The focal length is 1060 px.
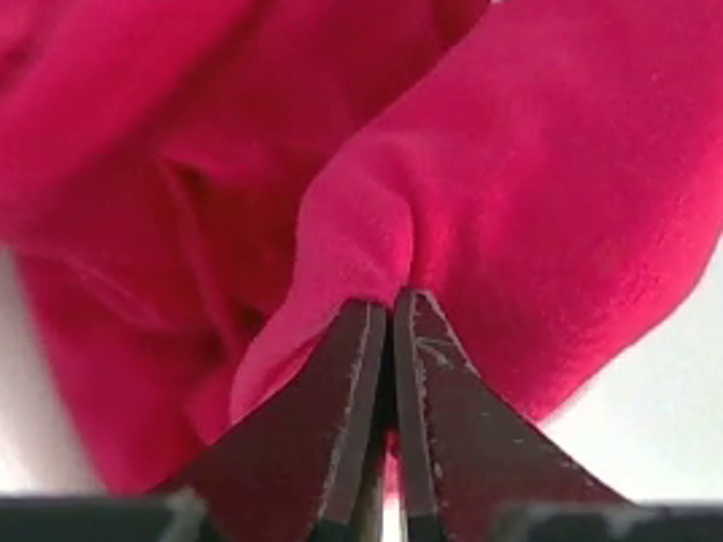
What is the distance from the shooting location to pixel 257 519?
0.07 metres

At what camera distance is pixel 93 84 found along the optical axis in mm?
218

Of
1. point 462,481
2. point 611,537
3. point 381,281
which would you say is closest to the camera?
point 611,537

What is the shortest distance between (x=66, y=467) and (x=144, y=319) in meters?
0.05

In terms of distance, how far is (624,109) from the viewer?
0.16 m

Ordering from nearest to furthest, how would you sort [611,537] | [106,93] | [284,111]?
[611,537], [106,93], [284,111]

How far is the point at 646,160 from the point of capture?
0.16 meters

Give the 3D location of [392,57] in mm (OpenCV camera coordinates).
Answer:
(7, -55, 269)

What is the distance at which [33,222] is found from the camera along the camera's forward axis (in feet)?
0.75

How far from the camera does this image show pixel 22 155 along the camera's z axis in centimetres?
21.1

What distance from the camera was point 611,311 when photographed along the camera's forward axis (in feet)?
0.53

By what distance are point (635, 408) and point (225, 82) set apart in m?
0.23

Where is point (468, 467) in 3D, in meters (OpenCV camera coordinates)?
(0.008, 0.016, 0.084)

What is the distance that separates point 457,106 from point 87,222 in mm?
107

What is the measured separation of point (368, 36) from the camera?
0.27 meters

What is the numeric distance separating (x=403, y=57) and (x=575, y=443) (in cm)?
17.7

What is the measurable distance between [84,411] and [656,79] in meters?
0.15

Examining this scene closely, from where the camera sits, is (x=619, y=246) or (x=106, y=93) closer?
(x=619, y=246)

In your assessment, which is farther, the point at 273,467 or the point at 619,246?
the point at 619,246

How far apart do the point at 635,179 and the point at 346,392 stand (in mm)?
77

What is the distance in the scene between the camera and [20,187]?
21.4 cm

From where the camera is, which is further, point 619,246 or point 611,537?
point 619,246

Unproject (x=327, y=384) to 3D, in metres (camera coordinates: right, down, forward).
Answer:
(-0.004, 0.011, 0.105)
